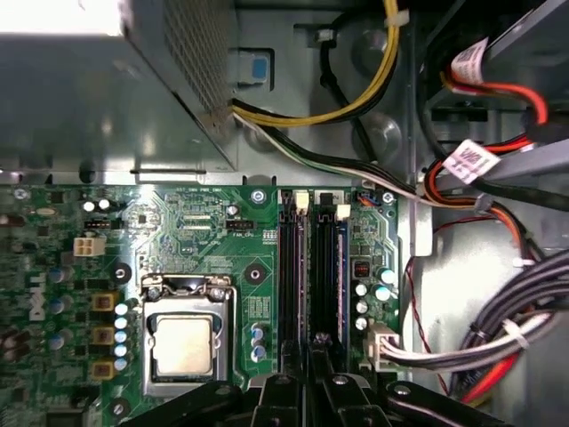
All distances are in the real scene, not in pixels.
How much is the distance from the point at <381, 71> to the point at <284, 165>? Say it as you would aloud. Eight centimetres
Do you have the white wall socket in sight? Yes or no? No
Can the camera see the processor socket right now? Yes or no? Yes
